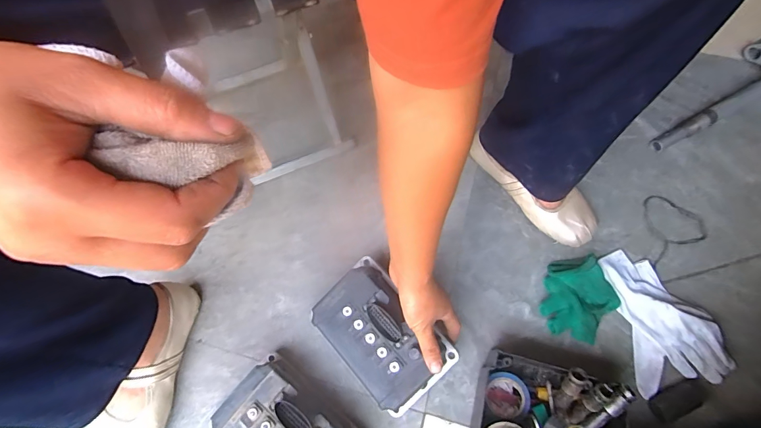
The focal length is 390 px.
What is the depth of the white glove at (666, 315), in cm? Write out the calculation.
Opposite edges: (614, 251), (657, 391)
Physical size ≈ 21.3 cm
Size in the image = √((657 - 614)² + (391 - 251)²) = 146 px
Distance = focal length · physical size / size in the image = 390 · 21.3 / 146 = 56.9 cm
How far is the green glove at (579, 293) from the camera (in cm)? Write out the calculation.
Opposite edges: (590, 254), (590, 344)
Physical size ≈ 13.5 cm
Size in the image = 344 - 254 = 90 px
Distance = focal length · physical size / size in the image = 390 · 13.5 / 90 = 58.5 cm
